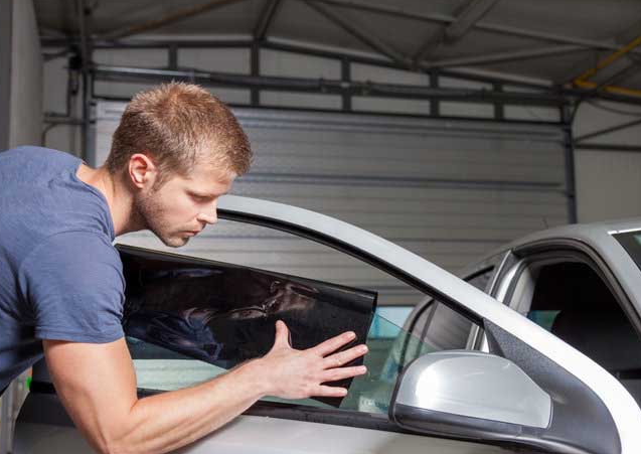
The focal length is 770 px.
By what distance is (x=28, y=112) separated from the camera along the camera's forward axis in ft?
24.2

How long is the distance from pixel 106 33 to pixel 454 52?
14.1ft

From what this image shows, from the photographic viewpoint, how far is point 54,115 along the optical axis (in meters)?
9.21

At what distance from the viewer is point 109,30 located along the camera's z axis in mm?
9429

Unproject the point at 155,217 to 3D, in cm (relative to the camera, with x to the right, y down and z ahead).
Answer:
(-32, -2, 149)

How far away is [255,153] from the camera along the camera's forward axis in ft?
30.5

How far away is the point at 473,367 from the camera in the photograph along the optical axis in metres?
1.27

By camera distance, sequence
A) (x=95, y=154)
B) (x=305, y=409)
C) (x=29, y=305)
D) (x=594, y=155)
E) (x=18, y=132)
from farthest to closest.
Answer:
1. (x=594, y=155)
2. (x=95, y=154)
3. (x=18, y=132)
4. (x=305, y=409)
5. (x=29, y=305)

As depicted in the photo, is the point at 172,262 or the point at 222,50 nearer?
the point at 172,262

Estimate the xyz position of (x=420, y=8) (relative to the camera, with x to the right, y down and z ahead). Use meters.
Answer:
(1.11, -2.42, 8.63)

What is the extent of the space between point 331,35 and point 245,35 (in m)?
1.11

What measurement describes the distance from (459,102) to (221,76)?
3165 millimetres

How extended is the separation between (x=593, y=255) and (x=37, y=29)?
329 inches

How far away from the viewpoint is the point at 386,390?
5.39 feet

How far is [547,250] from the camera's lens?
2.15 metres

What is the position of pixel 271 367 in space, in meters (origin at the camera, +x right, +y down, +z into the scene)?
(-0.09, 0.25, 1.38)

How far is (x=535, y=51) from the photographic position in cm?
939

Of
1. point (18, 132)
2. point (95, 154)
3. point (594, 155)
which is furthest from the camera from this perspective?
point (594, 155)

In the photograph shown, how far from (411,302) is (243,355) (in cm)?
531

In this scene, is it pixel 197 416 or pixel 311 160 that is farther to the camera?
pixel 311 160

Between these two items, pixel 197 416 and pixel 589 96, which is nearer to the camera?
pixel 197 416

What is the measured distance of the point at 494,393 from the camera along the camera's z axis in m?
1.25

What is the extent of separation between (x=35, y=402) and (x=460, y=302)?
91cm
